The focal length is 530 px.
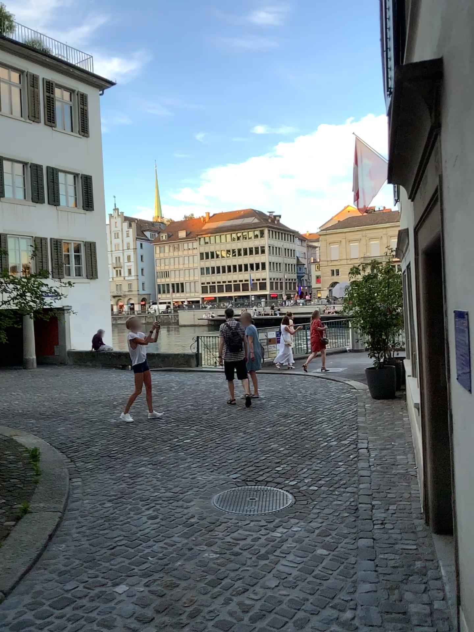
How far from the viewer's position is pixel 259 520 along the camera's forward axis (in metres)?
4.00

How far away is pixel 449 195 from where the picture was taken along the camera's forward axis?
2.05 metres

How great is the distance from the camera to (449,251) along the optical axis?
2072mm

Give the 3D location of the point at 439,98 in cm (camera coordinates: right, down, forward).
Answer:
(79, -82, 205)

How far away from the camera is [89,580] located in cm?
315

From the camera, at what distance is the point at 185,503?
14.4ft

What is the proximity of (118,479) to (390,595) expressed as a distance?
2.83 metres

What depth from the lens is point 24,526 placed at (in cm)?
381

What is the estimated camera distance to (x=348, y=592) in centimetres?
300

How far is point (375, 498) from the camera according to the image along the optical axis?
14.4 ft

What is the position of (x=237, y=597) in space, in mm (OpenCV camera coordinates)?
(6, 1621, 2965)

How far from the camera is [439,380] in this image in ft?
11.6

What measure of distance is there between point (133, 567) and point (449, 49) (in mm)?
3224

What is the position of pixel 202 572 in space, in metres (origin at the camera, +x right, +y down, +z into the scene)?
(-0.21, 1.61, 3.23)
